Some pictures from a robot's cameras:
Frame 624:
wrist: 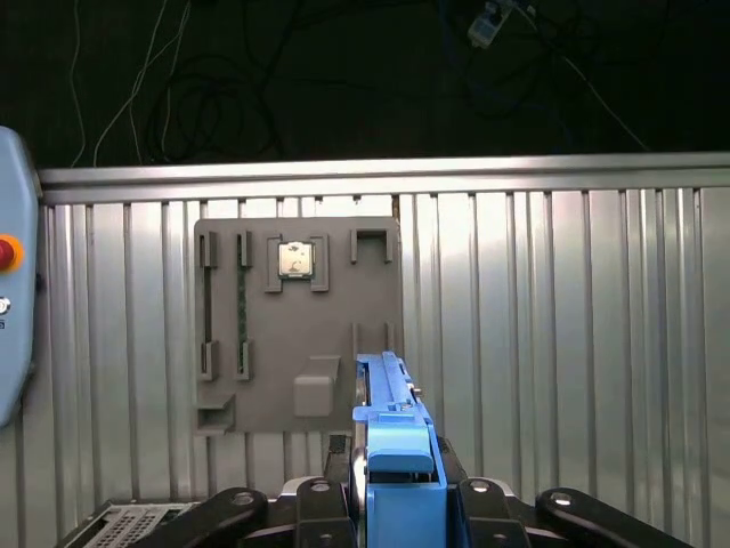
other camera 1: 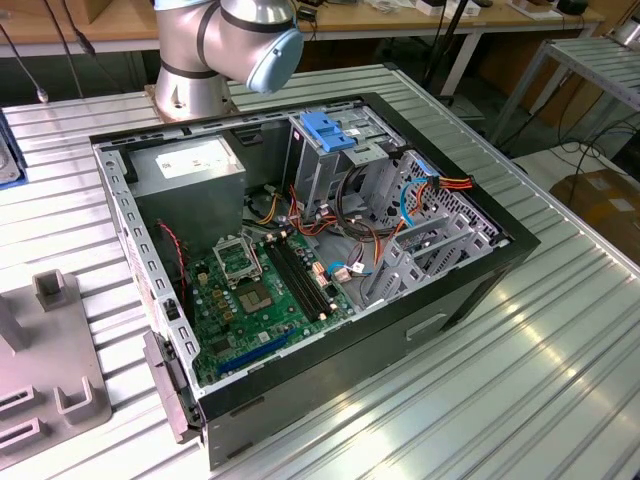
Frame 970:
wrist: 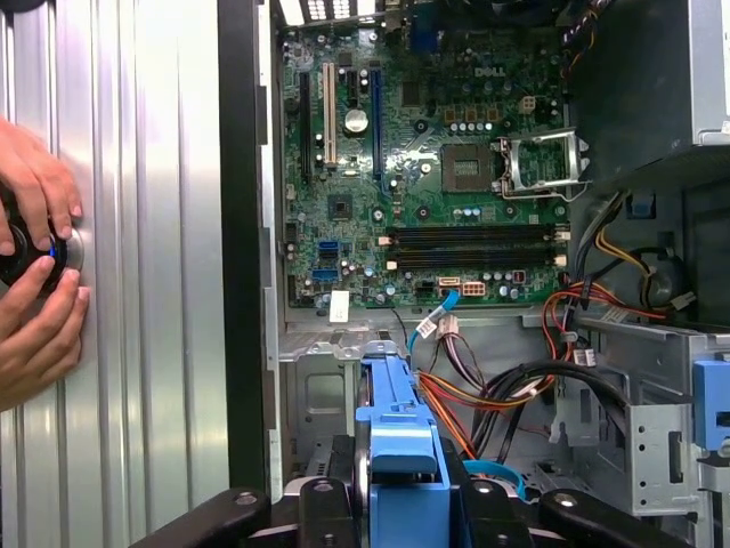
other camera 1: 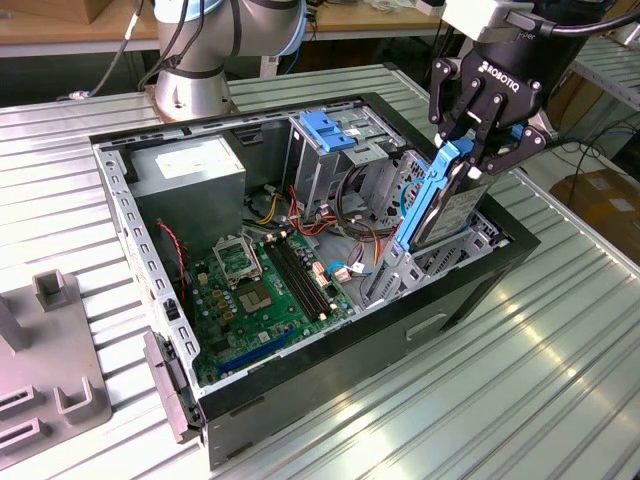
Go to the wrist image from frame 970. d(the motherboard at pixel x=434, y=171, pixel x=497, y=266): 3.9 inches
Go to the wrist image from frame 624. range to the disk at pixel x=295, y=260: 17.6 inches
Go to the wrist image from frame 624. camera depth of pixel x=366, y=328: 18.1 inches
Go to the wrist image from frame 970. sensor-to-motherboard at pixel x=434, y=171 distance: 15.3 inches
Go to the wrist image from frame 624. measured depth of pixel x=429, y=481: 4.8 inches
